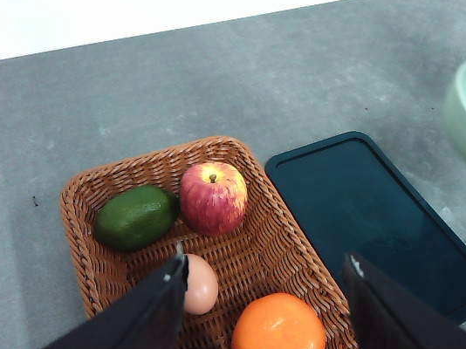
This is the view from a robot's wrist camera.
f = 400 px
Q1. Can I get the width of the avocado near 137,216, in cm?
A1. 5.7 cm

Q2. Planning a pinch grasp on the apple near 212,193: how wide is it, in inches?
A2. 2.6 in

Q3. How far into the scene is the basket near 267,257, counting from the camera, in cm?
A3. 41.4 cm

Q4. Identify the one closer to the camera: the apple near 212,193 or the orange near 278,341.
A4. The orange

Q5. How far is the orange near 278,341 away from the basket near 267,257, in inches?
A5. 4.3 in

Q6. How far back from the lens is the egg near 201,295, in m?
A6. 0.354 m

